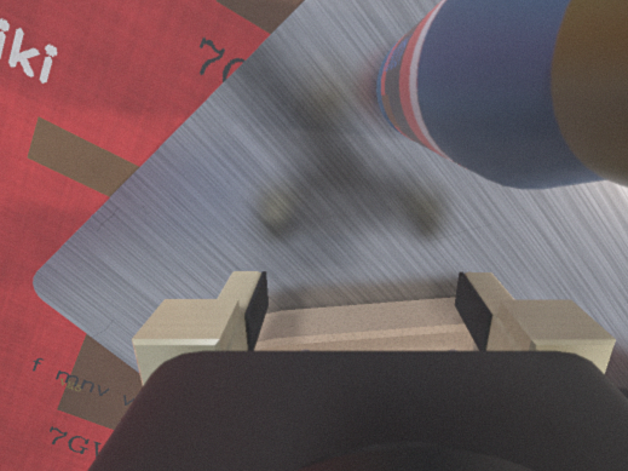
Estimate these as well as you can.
Query: Determine whether the point at (x=247, y=55) is positioned at a distance of less than 9.7 cm from the camera. Answer yes or no.
Result: no
Query: the depth at the point at (x=9, y=57)? Answer in a sentence.
Result: The z-distance from the camera to the point at (x=9, y=57) is 14.7 cm.
Query: From the bottle at (x=606, y=67), how far is the point at (x=9, y=57)? Answer in a sentence.
Result: Between the bottle at (x=606, y=67) and the point at (x=9, y=57), the distance is 19.3 cm.
Query: Depth to the bottle at (x=606, y=67), please. Answer in a sentence.
Result: The bottle at (x=606, y=67) sits 2.8 cm from the camera.
Query: distance from camera to the point at (x=291, y=63)? Answer in a sentence.
Result: The distance between the lens and the point at (x=291, y=63) is 14.0 cm.
